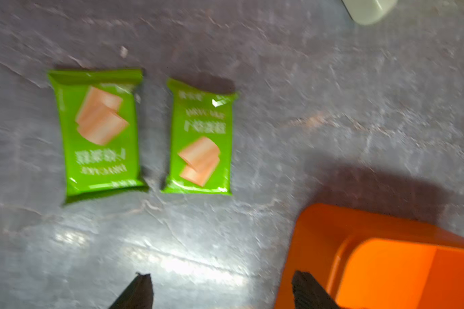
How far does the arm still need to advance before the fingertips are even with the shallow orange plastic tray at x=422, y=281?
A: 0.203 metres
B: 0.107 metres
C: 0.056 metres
B
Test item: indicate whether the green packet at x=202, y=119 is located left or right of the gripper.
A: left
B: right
A
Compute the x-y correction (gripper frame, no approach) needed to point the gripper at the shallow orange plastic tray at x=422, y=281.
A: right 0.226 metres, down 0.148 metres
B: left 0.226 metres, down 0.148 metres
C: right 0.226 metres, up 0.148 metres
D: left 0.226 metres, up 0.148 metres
A
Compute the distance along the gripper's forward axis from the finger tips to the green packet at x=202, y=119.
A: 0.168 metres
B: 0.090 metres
B
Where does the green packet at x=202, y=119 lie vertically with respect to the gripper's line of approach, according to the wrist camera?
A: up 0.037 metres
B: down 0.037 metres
A
